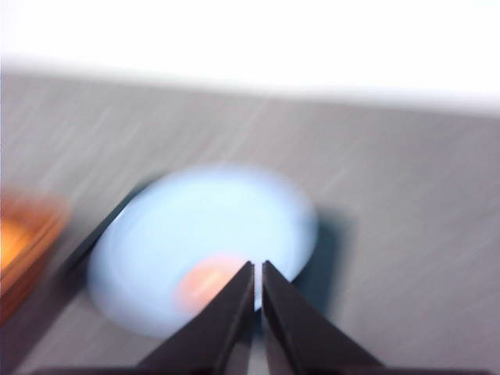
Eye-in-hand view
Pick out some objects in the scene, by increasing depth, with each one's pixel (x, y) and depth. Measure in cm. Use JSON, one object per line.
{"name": "orange wooden bowl", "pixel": [30, 225], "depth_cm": 34.4}
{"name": "light blue plate", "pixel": [186, 218], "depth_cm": 39.7}

